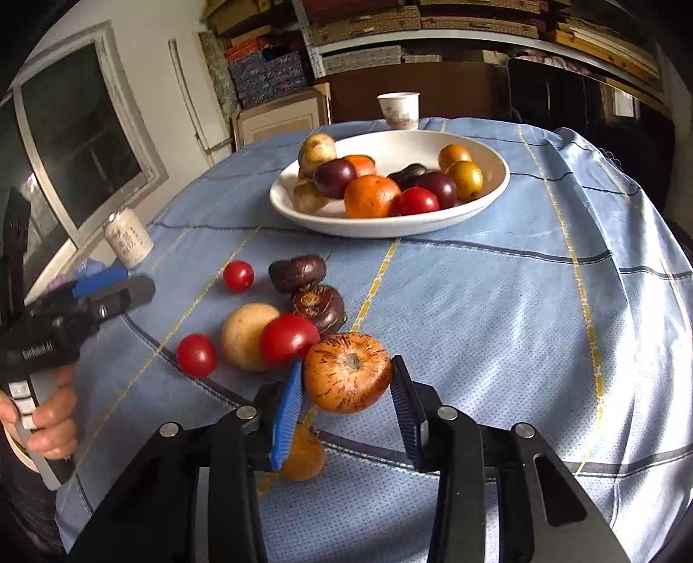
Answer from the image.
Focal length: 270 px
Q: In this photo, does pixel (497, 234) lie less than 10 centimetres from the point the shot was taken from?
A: No
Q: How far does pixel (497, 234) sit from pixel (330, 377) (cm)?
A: Best guess: 18.6 centimetres.
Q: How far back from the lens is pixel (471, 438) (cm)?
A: 6.2 centimetres.
